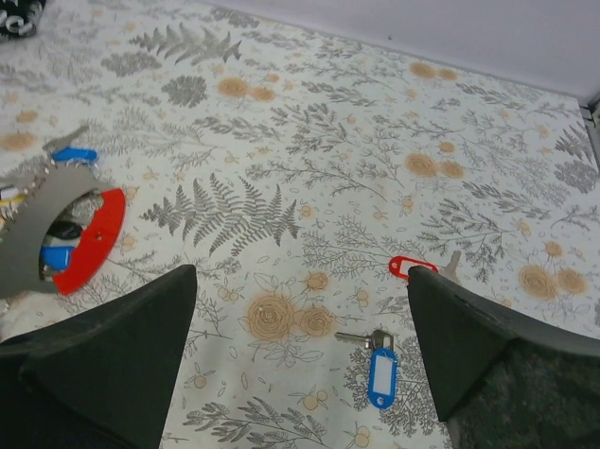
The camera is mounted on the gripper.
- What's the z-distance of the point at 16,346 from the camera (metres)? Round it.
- ~0.07 metres
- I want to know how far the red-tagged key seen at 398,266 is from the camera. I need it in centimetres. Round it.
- ~37 centimetres
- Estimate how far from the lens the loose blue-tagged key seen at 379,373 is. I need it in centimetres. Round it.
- ~31 centimetres
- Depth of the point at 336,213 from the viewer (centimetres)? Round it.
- ~40 centimetres
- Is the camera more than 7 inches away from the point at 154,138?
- yes
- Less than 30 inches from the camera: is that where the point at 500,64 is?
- yes
